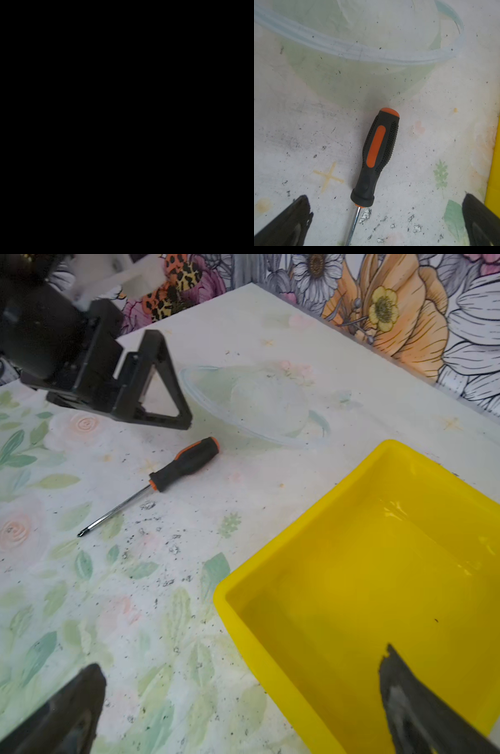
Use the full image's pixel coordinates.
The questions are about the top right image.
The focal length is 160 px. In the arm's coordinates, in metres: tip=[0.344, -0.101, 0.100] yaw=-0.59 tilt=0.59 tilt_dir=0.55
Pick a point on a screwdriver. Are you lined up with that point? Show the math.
Screwdriver: pixel (377, 150)
Spot straight below the gripper: (368, 175)
Gap right in the picture ≈ 0.007 m
Gap up in the picture ≈ 0.023 m
Picture right, in the arm's axes = (cos(yaw), sin(yaw)) = (cos(-0.59), sin(-0.59)) = (0.831, -0.556)
Picture up, in the arm's axes = (-sin(yaw), cos(yaw)) = (0.556, 0.831)
Move = gap right × picture right + gap up × picture up = 0.007 × (0.831, -0.556) + 0.023 × (0.556, 0.831) = (0.019, 0.015) m
Goal = tip + move = (0.344, -0.101) + (0.019, 0.015) = (0.363, -0.086) m
Distance to move = √(0.019² + 0.015²) = 0.024 m
Lined up (within 0.02 m)? 0.024 ≥ 0.02, so no
